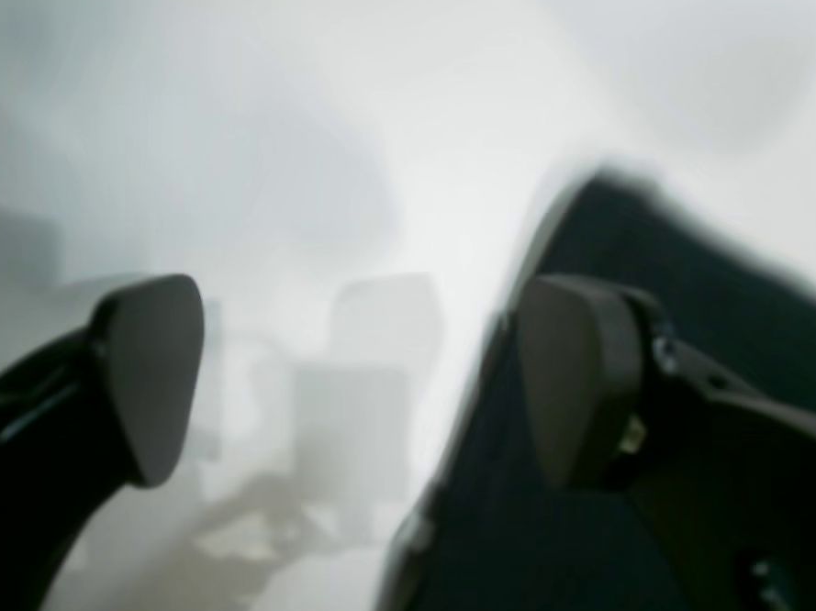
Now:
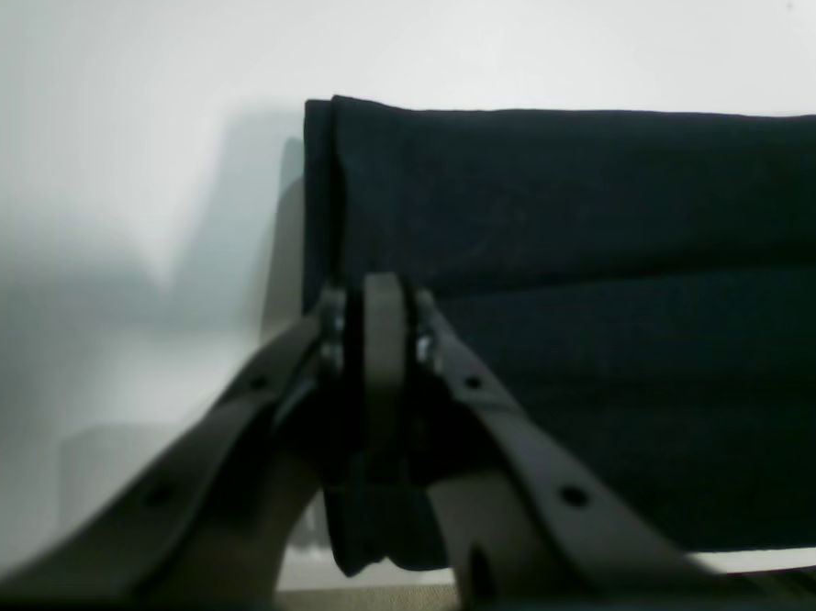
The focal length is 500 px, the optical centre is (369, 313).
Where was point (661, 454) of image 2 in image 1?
out of view
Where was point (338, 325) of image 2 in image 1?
on the gripper
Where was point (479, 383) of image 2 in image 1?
on the gripper
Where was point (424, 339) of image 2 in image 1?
on the gripper
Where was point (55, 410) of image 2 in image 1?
out of view
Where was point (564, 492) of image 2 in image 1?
on the gripper
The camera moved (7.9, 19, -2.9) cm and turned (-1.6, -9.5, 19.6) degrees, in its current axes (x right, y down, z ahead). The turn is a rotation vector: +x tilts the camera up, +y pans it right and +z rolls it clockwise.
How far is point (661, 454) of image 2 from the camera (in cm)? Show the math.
In image 1: out of view, so can't triangulate
Estimated depth ≈ 19.1 cm
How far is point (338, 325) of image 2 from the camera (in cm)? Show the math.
In image 1: it moves with the camera, so can't triangulate
Estimated depth ≈ 10.1 cm
